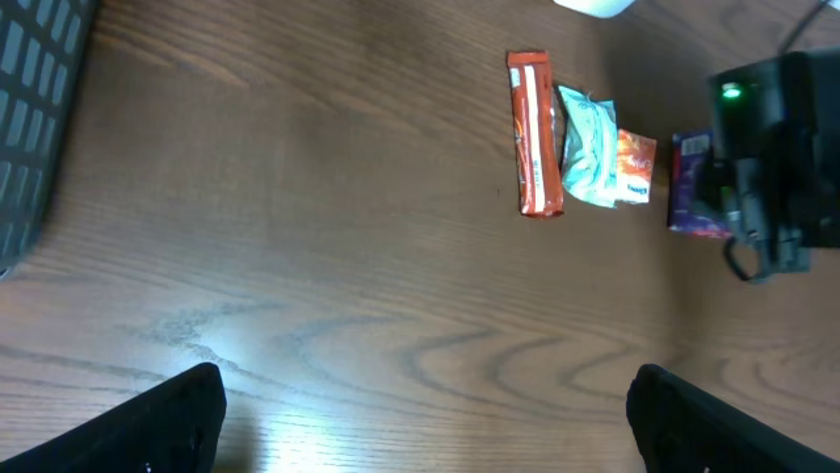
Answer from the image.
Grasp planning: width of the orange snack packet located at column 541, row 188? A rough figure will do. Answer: Roughly 42 mm.
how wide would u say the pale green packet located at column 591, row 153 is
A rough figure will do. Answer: Roughly 56 mm.
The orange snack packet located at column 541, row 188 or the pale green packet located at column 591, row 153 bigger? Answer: The orange snack packet.
